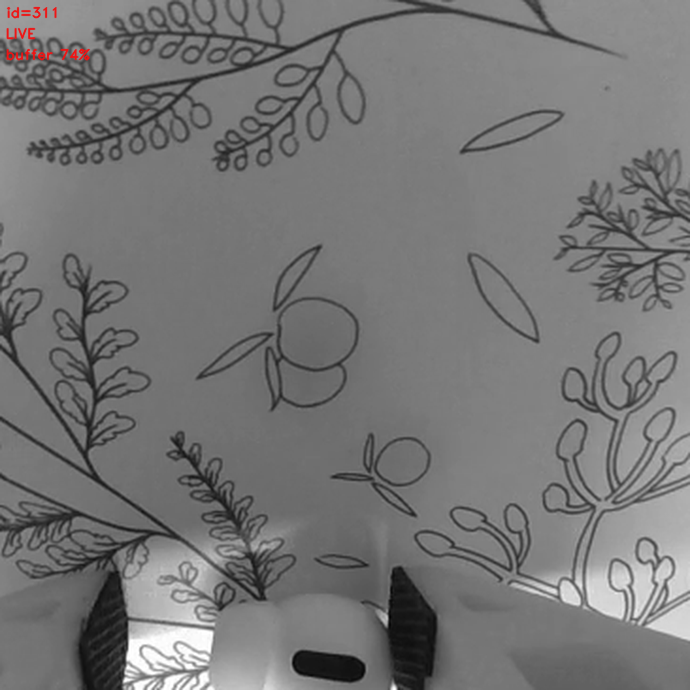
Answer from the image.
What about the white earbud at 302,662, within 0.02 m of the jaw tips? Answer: yes
